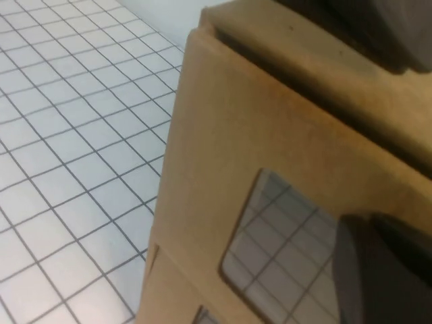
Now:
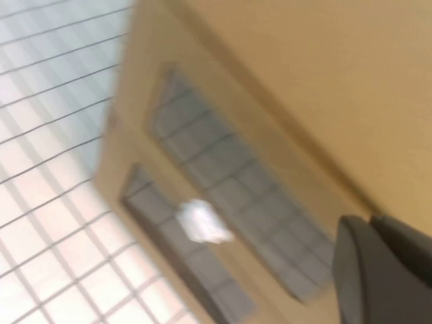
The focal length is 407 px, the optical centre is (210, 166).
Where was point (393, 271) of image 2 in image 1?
on the gripper
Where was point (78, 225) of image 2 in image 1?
out of view
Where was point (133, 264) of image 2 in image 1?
out of view
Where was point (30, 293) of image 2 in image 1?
out of view
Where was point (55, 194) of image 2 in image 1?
out of view
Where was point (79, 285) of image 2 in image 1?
out of view
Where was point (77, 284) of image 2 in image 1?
out of view
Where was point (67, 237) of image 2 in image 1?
out of view
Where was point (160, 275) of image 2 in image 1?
out of view
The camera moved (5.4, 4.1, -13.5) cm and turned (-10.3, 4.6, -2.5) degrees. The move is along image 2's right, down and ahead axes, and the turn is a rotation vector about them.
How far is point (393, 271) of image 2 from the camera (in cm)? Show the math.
Match in image 1: it moves with the camera, so can't triangulate
Depth: about 7.1 cm
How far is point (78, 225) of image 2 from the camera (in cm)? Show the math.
Match in image 1: out of view, so can't triangulate
Depth: about 47.7 cm
